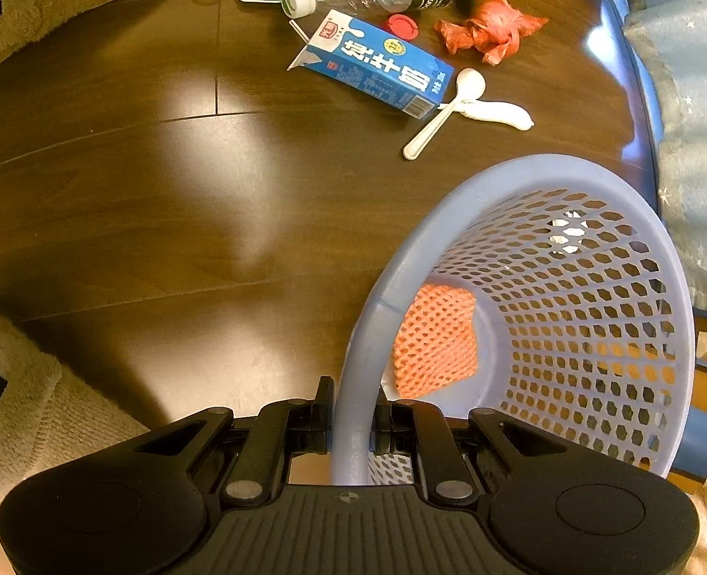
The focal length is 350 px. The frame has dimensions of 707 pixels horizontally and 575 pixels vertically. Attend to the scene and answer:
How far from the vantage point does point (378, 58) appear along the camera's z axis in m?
0.242

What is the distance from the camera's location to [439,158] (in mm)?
321

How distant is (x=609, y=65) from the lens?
1.419 feet

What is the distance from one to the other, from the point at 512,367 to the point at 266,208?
0.244 meters

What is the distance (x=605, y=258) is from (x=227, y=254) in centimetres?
25.8

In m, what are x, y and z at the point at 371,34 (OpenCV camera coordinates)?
(0.016, -0.202, 0.240)

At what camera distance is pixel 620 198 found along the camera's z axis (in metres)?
0.125

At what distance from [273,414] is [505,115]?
0.372 metres

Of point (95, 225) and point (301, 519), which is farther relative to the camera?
point (95, 225)

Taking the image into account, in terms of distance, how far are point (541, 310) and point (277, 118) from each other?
25.3 centimetres

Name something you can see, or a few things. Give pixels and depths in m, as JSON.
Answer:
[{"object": "lavender perforated plastic basket", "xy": [589, 180], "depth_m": 0.119}]

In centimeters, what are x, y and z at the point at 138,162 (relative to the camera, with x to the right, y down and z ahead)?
(-16.4, -9.9, 23.4)

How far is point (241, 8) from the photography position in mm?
245

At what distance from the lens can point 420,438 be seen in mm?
76

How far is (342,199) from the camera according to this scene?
0.965 ft

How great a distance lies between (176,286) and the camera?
255 mm

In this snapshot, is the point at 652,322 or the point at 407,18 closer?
the point at 652,322

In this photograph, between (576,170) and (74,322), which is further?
(74,322)
